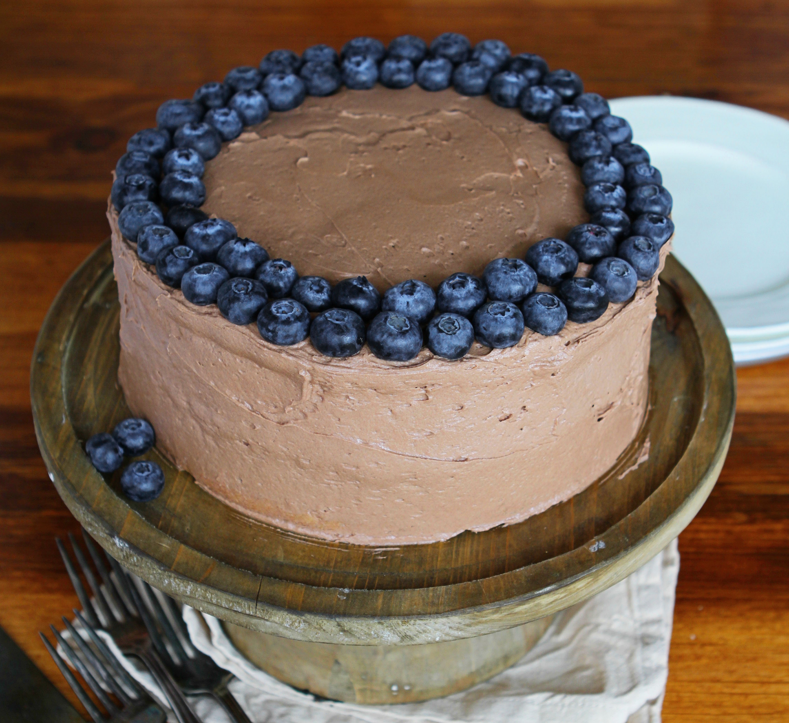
Q: is the chocolate frosted cake thinner than 12 in across
Answer yes or no.
A: yes
Q: Let's figure out how wide the wooden cake stand is.
A: My estimate is 8.5 in.
Q: Quick check: width of the blueberry located at (552, 261)?
A: The blueberry located at (552, 261): about 0.7 in.
